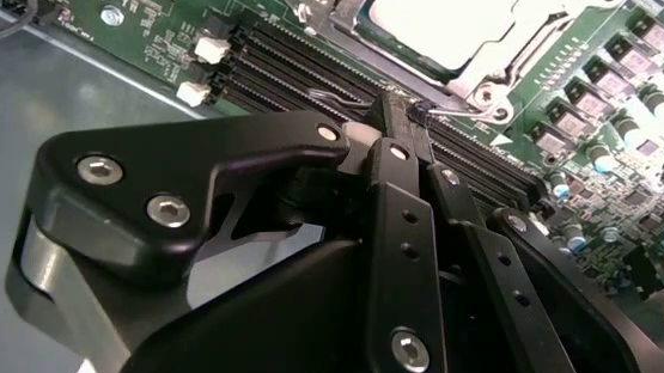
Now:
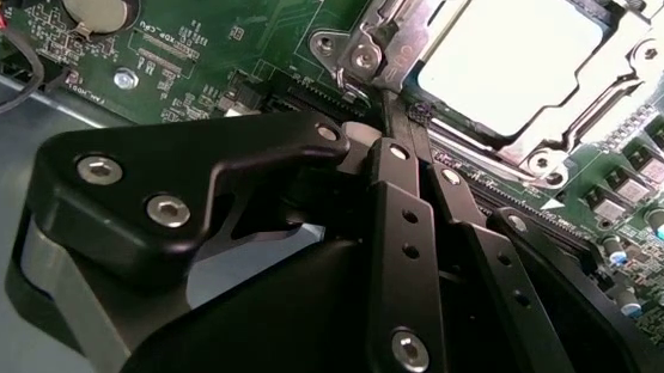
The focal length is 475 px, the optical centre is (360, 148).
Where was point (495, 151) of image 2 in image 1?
[444, 85]
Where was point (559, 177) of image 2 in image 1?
[505, 113]
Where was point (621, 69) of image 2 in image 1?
[554, 8]
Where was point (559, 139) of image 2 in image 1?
[502, 74]
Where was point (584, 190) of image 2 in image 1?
[529, 126]
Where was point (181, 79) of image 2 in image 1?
[161, 17]
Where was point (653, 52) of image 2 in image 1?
out of view
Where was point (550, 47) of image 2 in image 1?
out of view
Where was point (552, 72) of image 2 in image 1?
[489, 8]
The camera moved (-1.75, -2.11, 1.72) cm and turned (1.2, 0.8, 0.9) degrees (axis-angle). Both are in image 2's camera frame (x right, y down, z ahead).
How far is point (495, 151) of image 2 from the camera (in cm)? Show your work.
Match in image 1: (444, 85)
Lens distortion: small
With the camera's turn undone = (444, 85) rotated by (-1.2, -0.8, -0.9) degrees = (436, 94)
Shift in x = 436 − 495 = -59 px
Pixels from centre = 436 − 360 = 76 px
Depth = (focal length × move right − pixels from centre × move ahead) / shift = (475 × (-1.75) − 76 × 1.72) / (-59) = (-831.25 − 130.72) / (-59) = -961.97 / (-59) = 16.3 cm
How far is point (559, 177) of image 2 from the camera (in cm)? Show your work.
Match in image 1: (505, 113)
Lens distortion: small
With the camera's turn undone = (505, 113) rotated by (-1.2, -0.8, -0.9) degrees = (497, 121)
Shift in x = 497 − 559 = -62 px
Pixels from centre = 497 − 360 = 137 px
Depth = (focal length × move right − pixels from centre × move ahead) / shift = (475 × (-1.75) − 137 × 1.72) / (-62) = (-831.25 − 235.64) / (-62) = -1066.89 / (-62) = 17.2 cm
